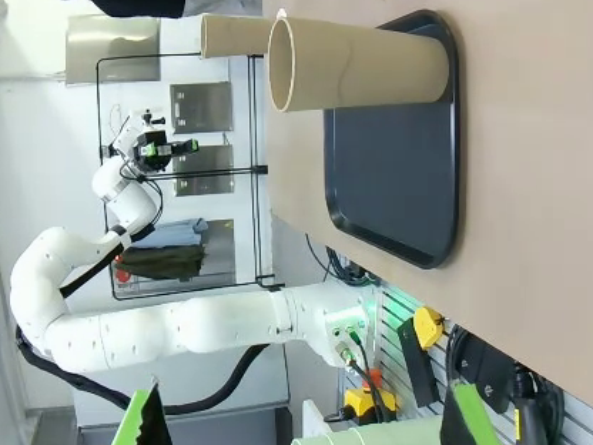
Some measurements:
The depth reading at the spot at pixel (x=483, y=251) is 0.444 m.
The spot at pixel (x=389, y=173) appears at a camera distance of 0.606 m.
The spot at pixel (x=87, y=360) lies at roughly 0.913 m from the camera.
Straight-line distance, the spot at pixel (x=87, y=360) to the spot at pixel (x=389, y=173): 0.676 m.
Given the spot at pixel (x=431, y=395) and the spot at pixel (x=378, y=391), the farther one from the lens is the spot at pixel (x=378, y=391).
